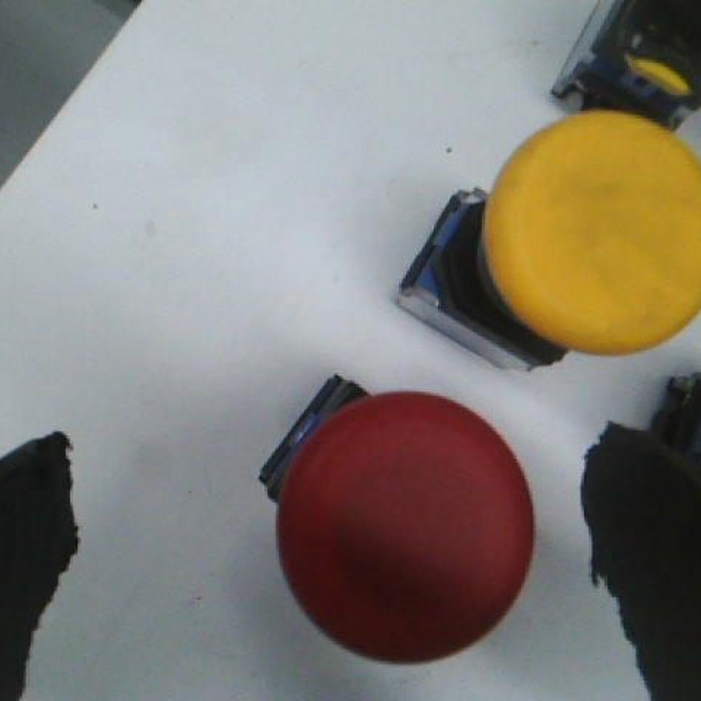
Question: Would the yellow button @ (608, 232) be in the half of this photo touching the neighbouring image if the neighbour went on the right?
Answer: Yes

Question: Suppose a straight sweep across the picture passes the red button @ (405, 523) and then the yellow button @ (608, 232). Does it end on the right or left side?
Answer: Right

